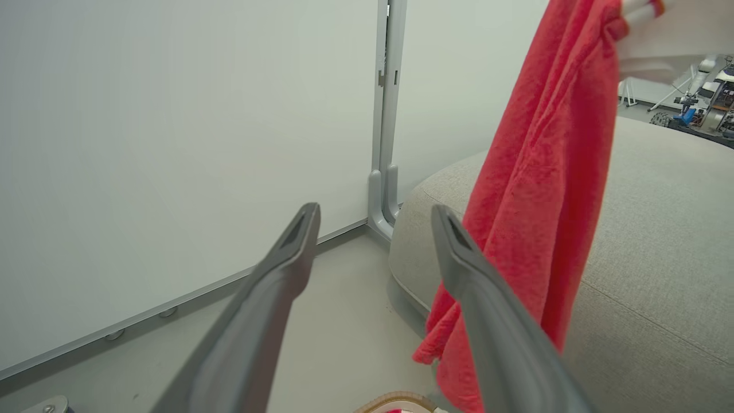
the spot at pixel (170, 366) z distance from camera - 56.6 cm
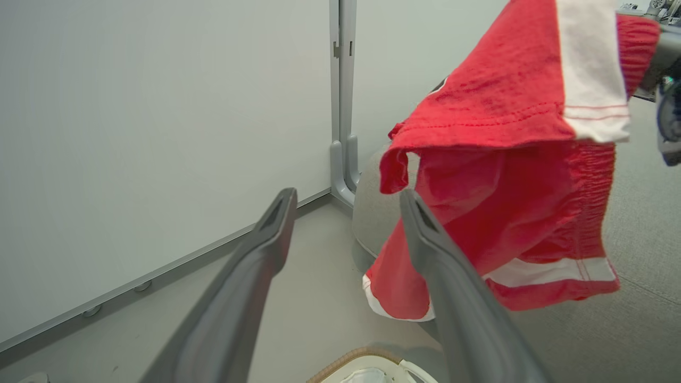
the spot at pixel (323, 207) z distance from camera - 92.3 cm
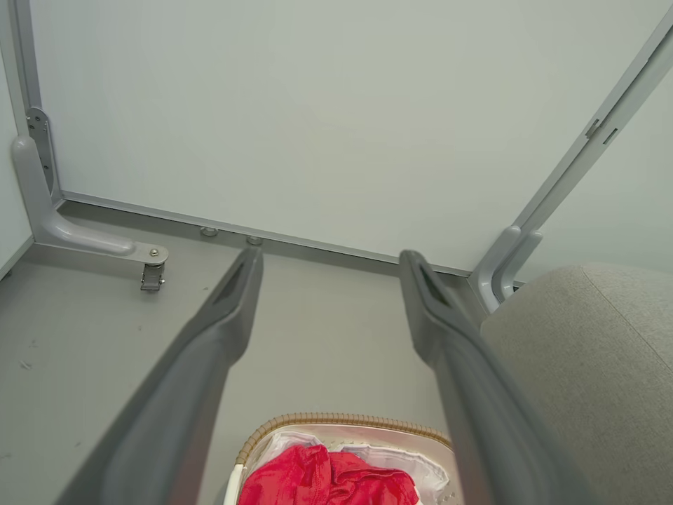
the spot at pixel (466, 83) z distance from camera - 62.2 cm
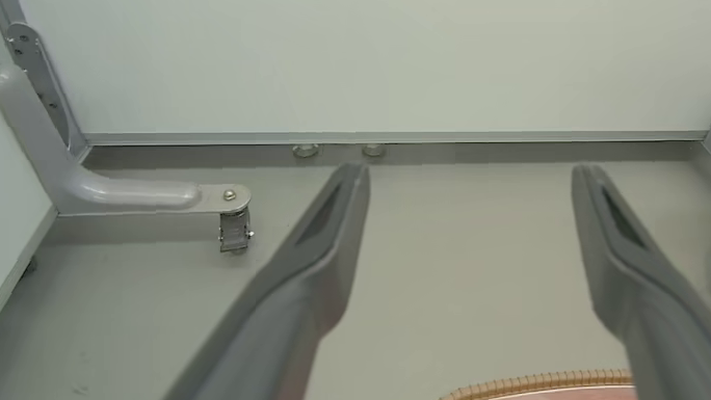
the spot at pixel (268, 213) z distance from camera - 78.5 cm
